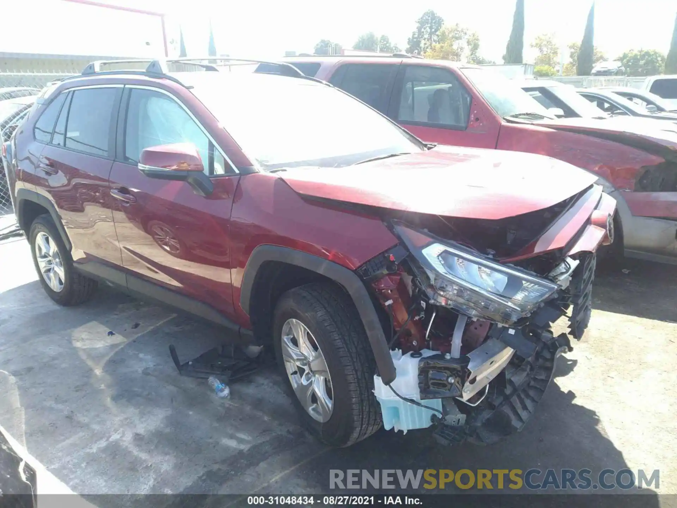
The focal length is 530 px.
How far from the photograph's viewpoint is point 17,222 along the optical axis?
197 inches

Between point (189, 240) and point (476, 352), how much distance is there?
1763 mm

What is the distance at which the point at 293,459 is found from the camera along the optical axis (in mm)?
2734

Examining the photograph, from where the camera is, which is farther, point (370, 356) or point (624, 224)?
point (624, 224)

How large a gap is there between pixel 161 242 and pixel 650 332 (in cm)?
355

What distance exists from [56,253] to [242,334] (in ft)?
8.05

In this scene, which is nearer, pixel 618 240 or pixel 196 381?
pixel 196 381

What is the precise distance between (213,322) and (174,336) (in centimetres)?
105

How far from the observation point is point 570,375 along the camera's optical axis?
346 centimetres

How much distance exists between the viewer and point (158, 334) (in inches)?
164

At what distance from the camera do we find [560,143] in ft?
16.5

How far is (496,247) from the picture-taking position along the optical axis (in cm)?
243

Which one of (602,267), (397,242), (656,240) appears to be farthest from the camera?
(602,267)

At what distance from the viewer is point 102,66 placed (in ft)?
14.2

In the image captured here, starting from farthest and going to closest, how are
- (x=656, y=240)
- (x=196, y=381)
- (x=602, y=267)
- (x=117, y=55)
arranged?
(x=117, y=55), (x=602, y=267), (x=656, y=240), (x=196, y=381)

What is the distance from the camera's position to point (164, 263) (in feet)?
11.1

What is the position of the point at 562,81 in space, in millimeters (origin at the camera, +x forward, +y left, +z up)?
(25672, -10782, 8305)

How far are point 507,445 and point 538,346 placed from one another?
2.62ft

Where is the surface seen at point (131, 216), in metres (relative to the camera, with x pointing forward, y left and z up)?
(3.45, 1.34, 0.24)

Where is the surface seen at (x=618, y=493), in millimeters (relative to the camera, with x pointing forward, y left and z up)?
(2488, -1305, -1117)

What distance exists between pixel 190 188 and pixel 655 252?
393 centimetres

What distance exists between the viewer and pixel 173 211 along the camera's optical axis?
3133 mm

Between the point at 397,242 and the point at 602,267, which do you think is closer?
the point at 397,242
